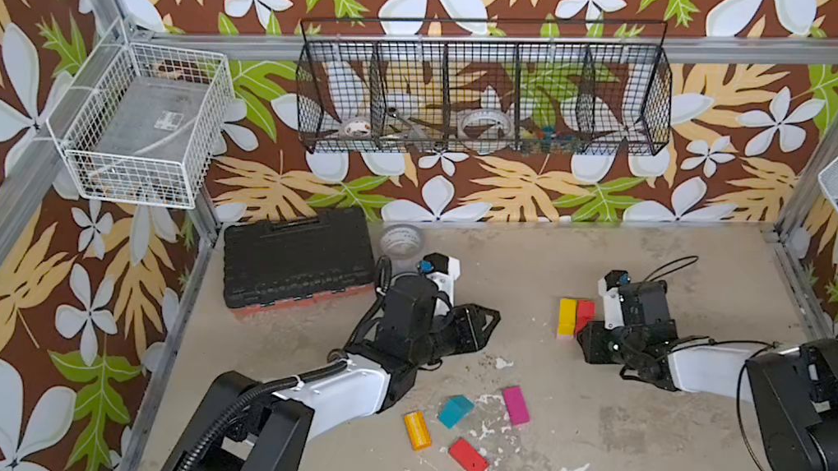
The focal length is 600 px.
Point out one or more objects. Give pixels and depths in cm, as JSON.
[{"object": "red rectangular block", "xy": [462, 450], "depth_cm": 93.8}, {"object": "magenta block", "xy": [512, 395], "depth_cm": 99.2}, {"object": "black wire basket", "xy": [396, 83], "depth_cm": 98.9}, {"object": "orange supermarket block", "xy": [417, 426], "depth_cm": 94.6}, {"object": "white wire basket", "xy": [145, 121], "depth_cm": 87.5}, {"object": "black tool case", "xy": [267, 261], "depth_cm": 113.1}]
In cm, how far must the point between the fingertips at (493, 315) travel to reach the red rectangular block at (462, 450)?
21.6
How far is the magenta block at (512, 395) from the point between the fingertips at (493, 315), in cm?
15.6
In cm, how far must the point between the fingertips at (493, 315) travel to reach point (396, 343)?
22.1
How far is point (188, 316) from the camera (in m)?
1.114
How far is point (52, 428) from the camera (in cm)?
80.3
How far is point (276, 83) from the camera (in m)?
1.015
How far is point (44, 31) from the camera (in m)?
0.781
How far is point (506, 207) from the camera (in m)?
1.241
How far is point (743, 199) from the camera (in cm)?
122.0
